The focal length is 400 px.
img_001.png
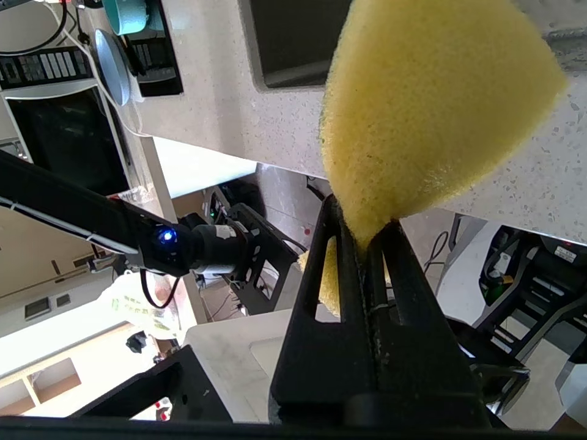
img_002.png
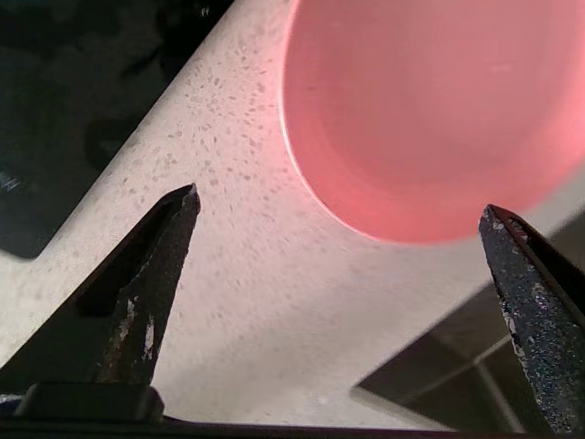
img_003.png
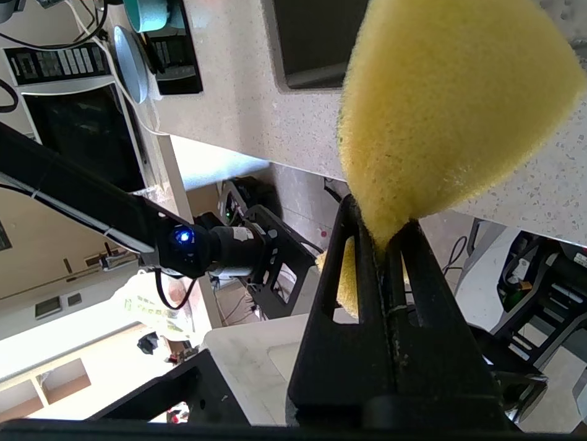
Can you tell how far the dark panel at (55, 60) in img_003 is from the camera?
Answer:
1.23 metres
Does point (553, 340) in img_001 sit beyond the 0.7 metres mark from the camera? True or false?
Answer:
true
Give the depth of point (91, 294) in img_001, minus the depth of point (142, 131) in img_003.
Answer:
1.88 metres
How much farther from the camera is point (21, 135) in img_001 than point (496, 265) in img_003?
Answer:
0.17 metres
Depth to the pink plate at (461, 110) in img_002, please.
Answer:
0.24 metres
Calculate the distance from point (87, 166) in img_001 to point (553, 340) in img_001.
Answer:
1.56 metres
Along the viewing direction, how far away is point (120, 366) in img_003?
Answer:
5.32 metres
